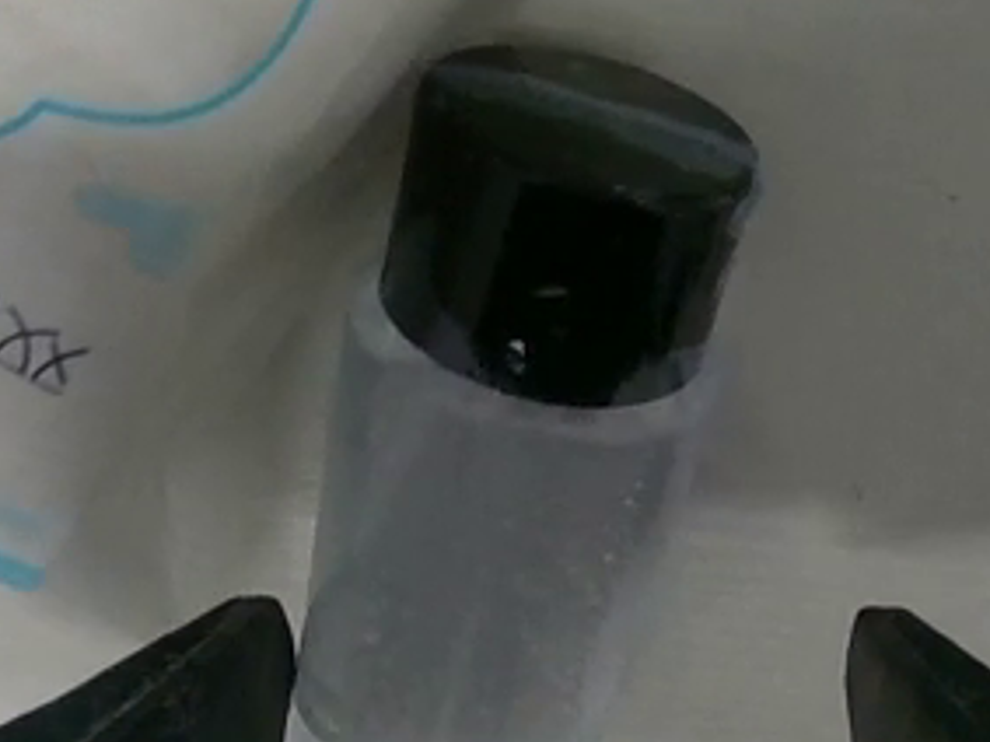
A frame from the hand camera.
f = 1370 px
Hey, how wide's the black cap at (575, 190)? Tell me briefly.
Just about 2.7 cm.

Looking at this photo, what's the depth of the black cap at (575, 190)? Tell me briefly.
10.2 cm from the camera.

